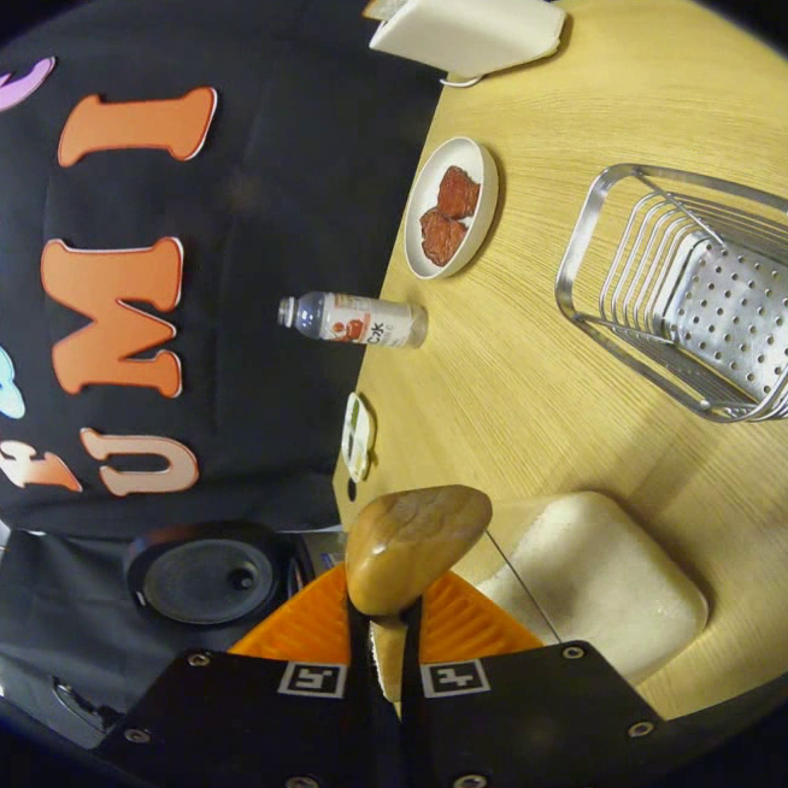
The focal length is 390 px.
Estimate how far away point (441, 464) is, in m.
0.48
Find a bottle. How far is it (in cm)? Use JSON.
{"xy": [325, 316], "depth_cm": 46.0}
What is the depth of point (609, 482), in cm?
22.8
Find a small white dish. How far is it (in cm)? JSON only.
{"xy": [459, 153], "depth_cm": 39.8}
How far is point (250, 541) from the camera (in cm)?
45.3
